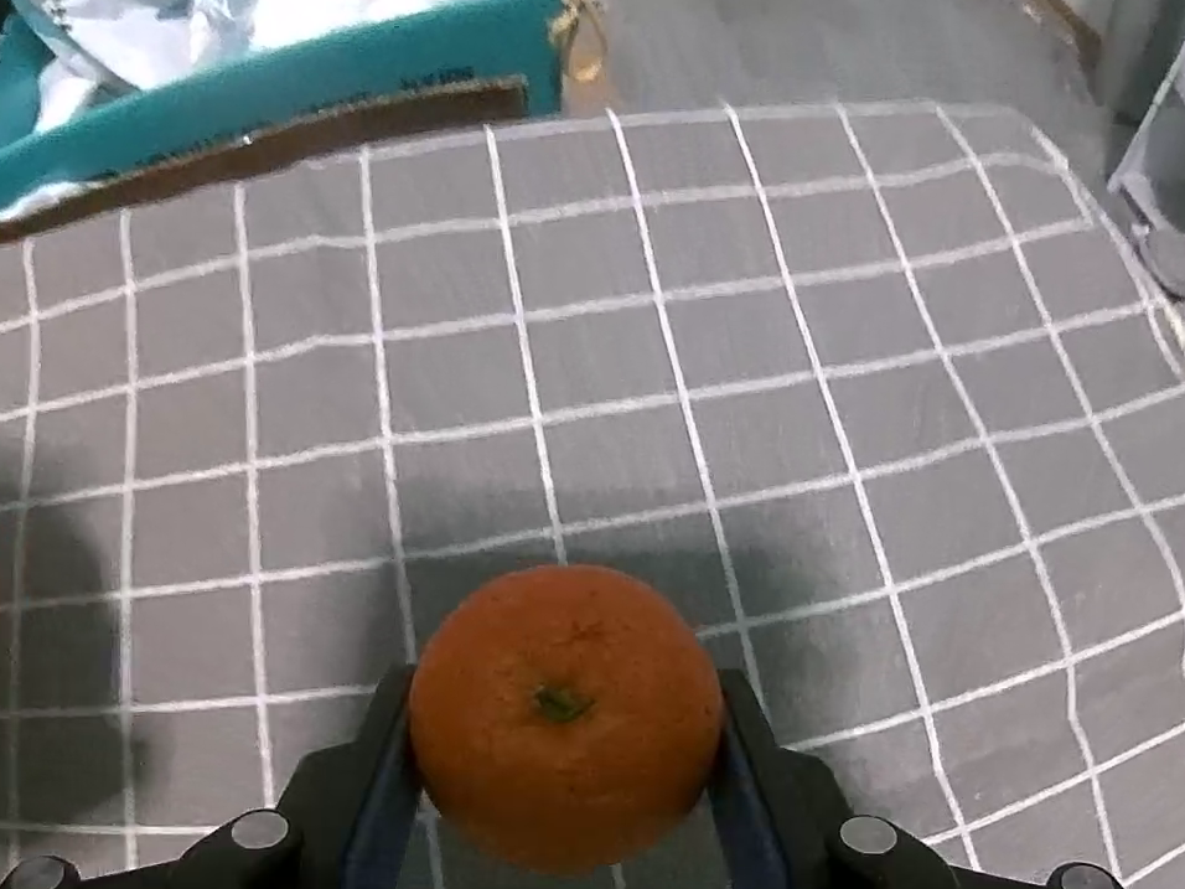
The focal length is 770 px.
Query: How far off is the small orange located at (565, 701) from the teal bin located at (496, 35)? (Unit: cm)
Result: roughly 36.2 cm
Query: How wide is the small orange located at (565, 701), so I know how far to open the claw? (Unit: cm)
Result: roughly 4.1 cm
